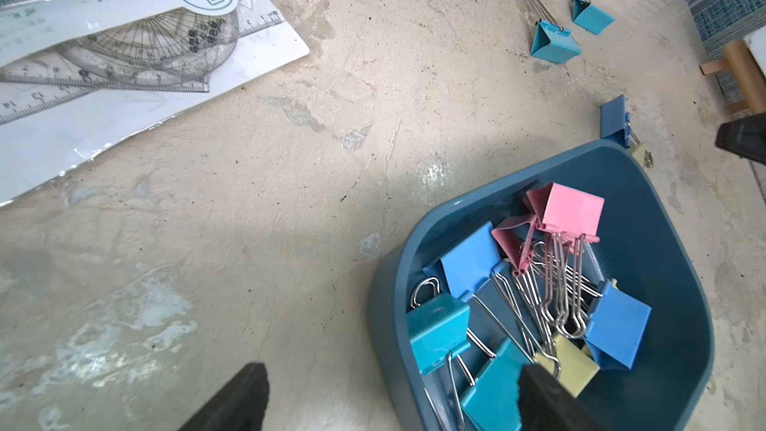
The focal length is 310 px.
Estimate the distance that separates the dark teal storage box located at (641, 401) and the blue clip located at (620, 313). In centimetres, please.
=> 5.0 cm
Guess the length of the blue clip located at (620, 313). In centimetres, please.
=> 5.4 cm
